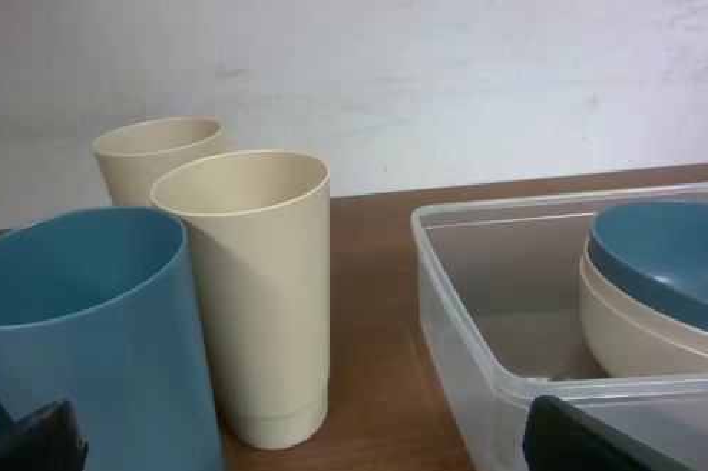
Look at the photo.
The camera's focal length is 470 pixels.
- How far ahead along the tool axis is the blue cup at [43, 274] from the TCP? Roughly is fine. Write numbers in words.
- one hundred seventeen millimetres
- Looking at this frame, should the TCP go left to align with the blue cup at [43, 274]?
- yes
